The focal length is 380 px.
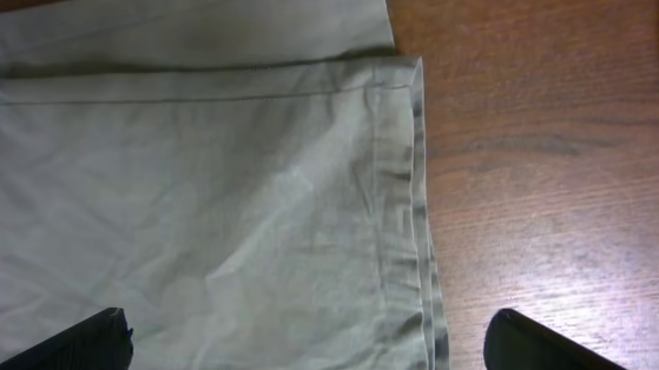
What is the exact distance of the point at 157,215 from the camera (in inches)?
8.44

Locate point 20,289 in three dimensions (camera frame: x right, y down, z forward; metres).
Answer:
(-0.197, 0.066, 0.230)

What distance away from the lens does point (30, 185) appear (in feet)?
0.712

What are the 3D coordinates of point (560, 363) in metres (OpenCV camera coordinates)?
(0.042, 0.032, 0.071)

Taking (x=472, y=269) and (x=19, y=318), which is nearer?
(x=472, y=269)

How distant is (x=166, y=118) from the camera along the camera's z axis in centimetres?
20.4

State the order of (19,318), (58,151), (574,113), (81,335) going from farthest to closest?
(19,318), (58,151), (574,113), (81,335)

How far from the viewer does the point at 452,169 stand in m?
0.199

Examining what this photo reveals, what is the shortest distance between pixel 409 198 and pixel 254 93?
9.8cm

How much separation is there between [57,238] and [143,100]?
10.3cm

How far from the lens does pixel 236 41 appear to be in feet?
0.641

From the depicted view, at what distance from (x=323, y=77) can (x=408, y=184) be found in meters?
0.070

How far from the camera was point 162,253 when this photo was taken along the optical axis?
8.59 inches

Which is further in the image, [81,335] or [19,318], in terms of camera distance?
[19,318]

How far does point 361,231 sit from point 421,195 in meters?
0.037

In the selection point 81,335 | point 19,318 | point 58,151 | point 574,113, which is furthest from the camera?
point 19,318

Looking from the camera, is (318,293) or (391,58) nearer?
(391,58)

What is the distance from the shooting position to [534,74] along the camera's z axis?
0.619ft

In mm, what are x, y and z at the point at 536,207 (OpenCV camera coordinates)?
(105, 12, 200)

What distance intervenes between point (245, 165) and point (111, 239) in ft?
0.313

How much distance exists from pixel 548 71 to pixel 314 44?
0.373ft

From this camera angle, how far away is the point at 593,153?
0.193m

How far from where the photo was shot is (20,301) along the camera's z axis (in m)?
0.231
